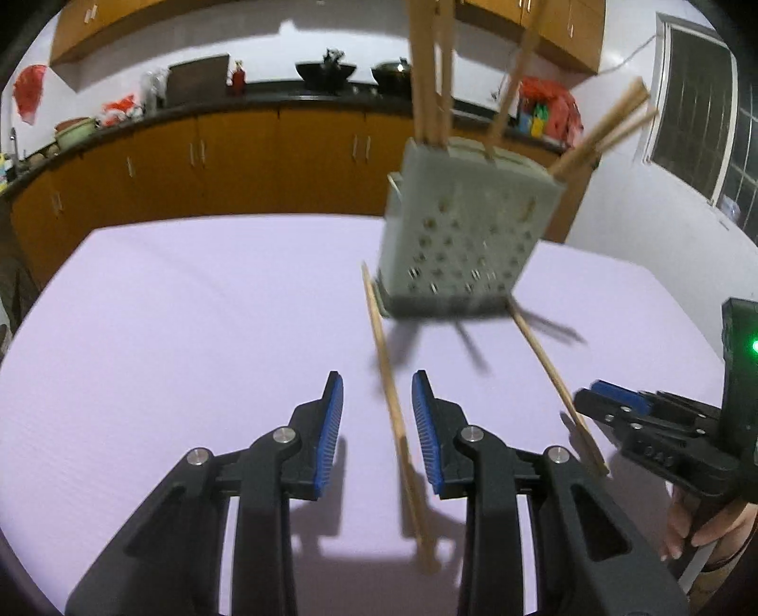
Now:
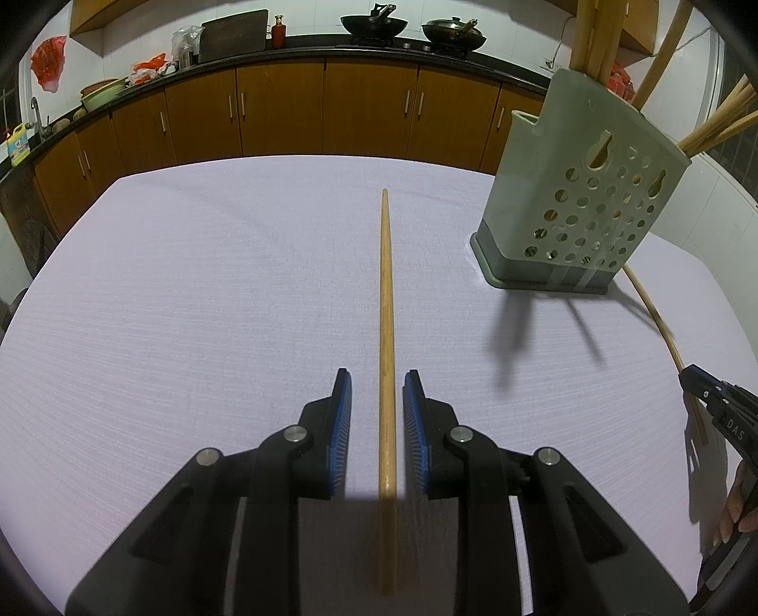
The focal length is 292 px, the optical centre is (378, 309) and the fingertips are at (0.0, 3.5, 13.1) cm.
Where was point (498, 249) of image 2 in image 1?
[384, 288]
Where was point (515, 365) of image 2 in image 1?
[395, 378]
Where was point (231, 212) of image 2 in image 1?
[192, 272]
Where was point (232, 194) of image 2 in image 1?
[192, 255]
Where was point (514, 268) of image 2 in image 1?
[400, 302]
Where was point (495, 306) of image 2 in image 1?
[383, 333]
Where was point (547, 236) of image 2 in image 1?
[423, 274]
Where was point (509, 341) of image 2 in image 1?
[392, 359]
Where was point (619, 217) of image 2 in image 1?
[492, 248]
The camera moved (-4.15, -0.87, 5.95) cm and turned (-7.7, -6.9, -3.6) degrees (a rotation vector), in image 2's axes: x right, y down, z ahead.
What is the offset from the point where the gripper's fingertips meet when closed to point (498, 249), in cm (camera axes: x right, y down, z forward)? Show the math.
In image 1: (384, 288)
Lens distortion: too large to triangulate
Depth by eye ≈ 17.6 cm
Right of the camera ≈ 7.8 cm
Down from the camera ≈ -4.0 cm
Offset = (right, down, depth) - fingertips = (7.8, -4.0, 17.6) - (0.0, 3.5, 13.1) = (7.8, -7.5, 4.5) cm
Would closing now pinch that exact spot? no
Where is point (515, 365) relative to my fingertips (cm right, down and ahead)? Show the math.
In image 1: (395, 378)
Lens distortion: too large to triangulate
Depth by eye ≈ 14.8 cm
Right of the camera ≈ 7.6 cm
Down from the camera ≈ 3.1 cm
Offset = (right, down, depth) - fingertips = (7.6, 3.1, 14.8) - (0.0, 3.5, 13.1) = (7.6, -0.4, 1.7) cm
Would closing now pinch that exact spot? no
